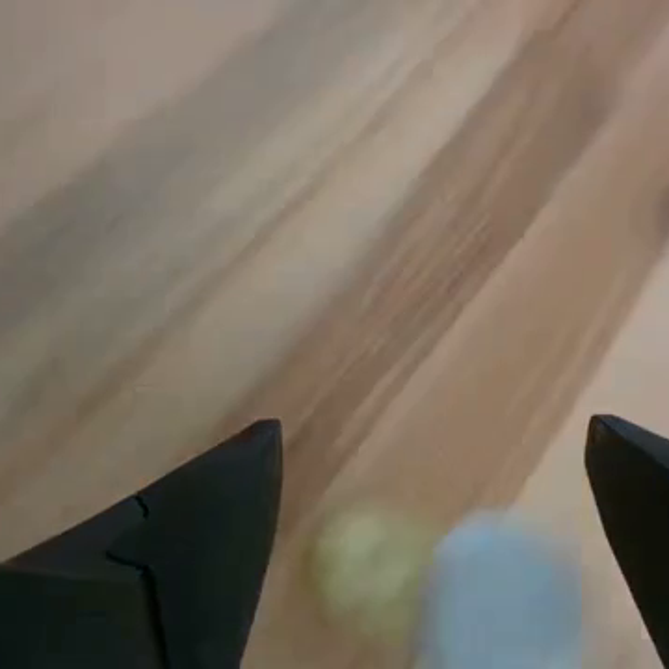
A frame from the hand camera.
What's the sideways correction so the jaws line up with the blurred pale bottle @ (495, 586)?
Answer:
19 millimetres to the right
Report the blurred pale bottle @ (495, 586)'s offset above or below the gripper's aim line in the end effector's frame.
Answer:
55 millimetres down
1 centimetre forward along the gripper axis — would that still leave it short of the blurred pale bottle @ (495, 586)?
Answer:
Yes
